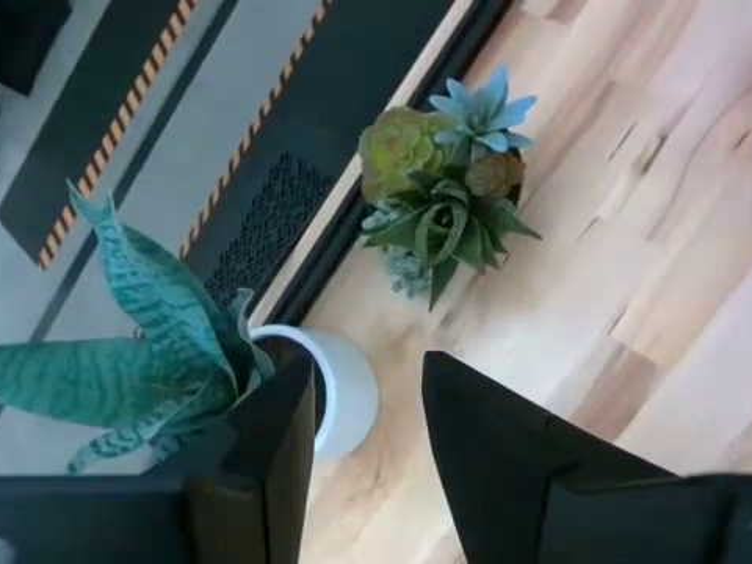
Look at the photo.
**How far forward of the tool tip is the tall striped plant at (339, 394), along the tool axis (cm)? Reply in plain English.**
Measured along the approach axis, the fingertips are short of the tall striped plant at (339, 394) by 18.7 centimeters.

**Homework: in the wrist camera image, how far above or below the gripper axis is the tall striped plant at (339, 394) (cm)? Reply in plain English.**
The tool-frame vertical offset from the gripper line to the tall striped plant at (339, 394) comes out to 12.0 centimeters down.

